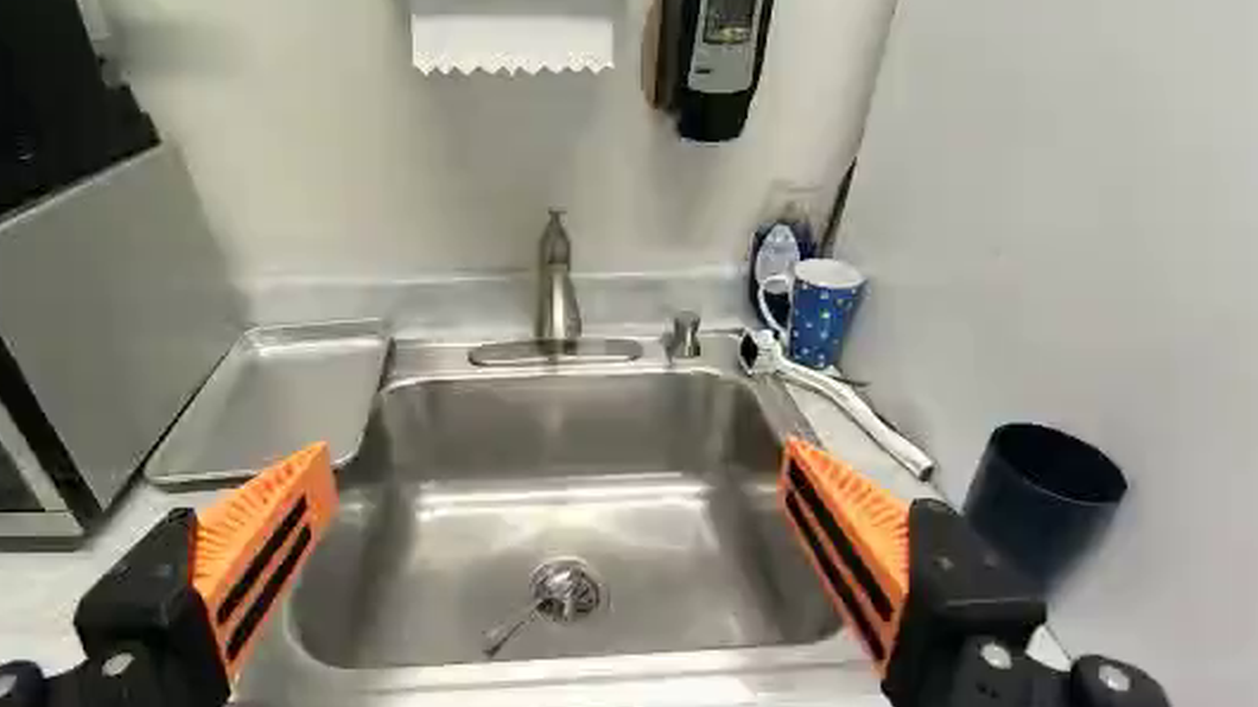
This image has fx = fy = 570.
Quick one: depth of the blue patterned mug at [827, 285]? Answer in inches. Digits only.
29.2
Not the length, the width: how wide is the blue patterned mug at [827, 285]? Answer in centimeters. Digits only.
7.7
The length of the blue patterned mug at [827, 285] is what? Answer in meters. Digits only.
0.144
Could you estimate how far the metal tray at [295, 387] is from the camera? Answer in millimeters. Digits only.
806
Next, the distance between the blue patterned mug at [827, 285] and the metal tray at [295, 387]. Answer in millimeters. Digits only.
742
